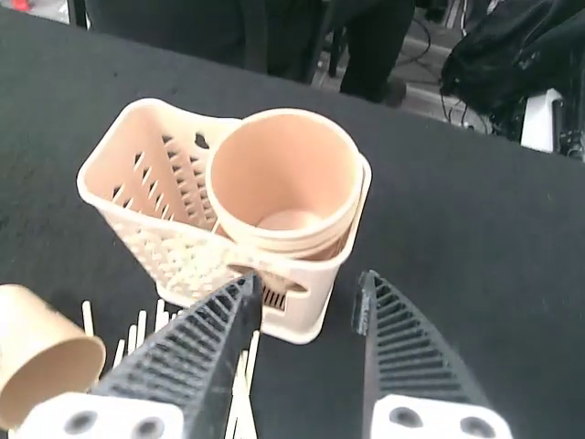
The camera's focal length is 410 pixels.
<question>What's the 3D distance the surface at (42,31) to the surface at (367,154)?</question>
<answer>394 millimetres</answer>
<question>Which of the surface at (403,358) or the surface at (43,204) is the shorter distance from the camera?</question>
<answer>the surface at (403,358)</answer>
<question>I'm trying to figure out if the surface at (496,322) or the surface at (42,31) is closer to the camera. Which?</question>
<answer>the surface at (496,322)</answer>
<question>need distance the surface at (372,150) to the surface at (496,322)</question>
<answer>184 millimetres</answer>
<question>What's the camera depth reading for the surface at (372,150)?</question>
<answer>402 millimetres</answer>
